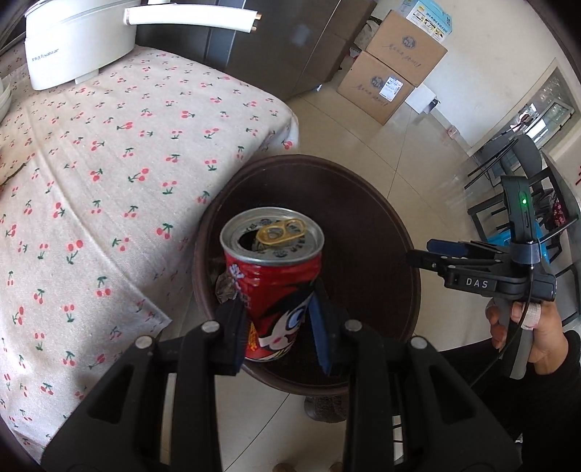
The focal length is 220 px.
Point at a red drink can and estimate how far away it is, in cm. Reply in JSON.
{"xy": [273, 246], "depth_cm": 9.8}
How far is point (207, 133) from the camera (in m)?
0.185
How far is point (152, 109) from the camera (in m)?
0.184
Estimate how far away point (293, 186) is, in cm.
28.6
